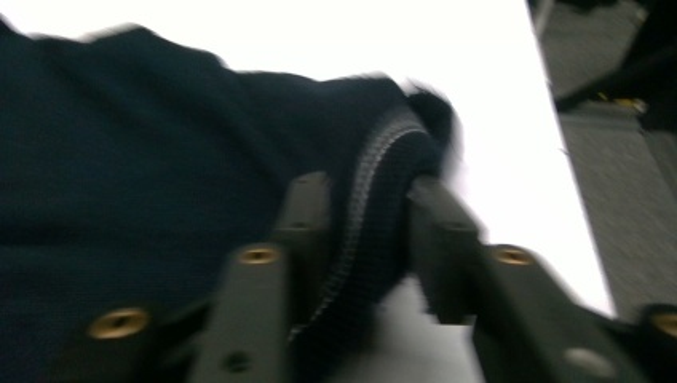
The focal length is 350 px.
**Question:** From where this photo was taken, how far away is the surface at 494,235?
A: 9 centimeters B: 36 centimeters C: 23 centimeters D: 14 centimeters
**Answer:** D

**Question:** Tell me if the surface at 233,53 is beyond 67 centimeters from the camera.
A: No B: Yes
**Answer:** A

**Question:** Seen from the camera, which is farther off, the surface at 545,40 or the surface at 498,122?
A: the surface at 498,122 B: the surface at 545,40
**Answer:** B

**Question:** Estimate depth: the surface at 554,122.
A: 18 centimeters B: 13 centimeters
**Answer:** A

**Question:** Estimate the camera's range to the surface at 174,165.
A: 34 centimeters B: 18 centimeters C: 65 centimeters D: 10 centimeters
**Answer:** B

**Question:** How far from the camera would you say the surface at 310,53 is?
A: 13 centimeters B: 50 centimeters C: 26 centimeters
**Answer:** C

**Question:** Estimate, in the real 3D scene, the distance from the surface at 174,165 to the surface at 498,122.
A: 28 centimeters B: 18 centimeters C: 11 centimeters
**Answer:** B

